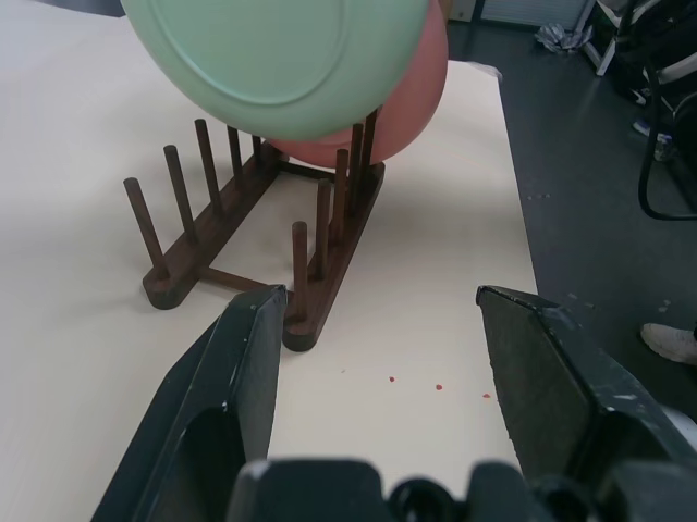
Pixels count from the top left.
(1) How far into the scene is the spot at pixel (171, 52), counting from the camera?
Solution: about 22.1 centimetres
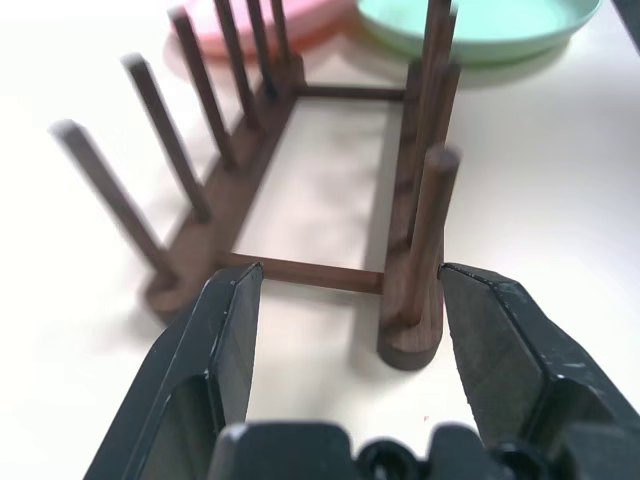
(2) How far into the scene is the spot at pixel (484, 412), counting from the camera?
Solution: about 7.9 centimetres
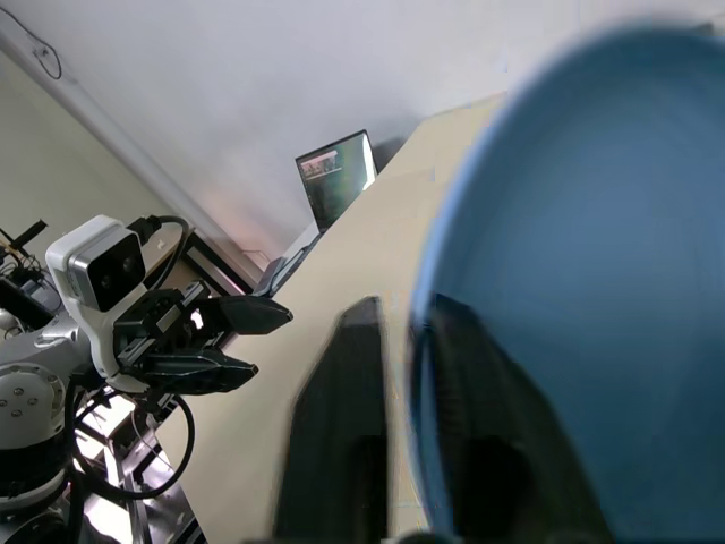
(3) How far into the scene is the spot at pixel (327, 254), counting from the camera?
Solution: about 70.7 centimetres
